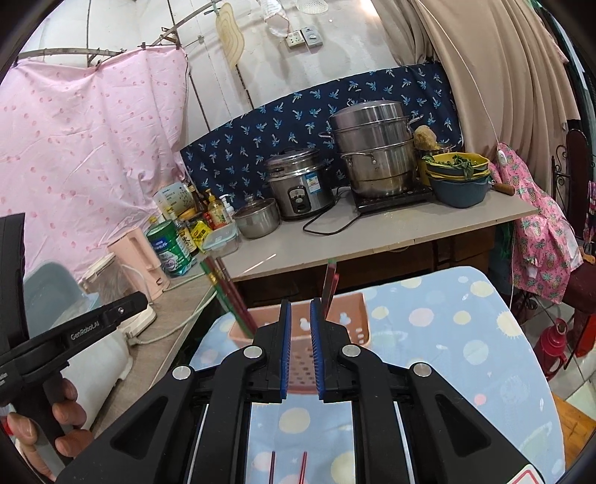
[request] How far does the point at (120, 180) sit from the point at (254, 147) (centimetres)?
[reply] 66.2
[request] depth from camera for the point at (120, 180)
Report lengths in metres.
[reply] 0.712
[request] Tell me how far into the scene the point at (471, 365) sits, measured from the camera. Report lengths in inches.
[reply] 9.6
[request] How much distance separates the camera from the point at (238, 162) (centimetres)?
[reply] 111.7
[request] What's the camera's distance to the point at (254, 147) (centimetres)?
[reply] 105.8
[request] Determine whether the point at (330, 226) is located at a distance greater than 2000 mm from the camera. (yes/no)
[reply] No.
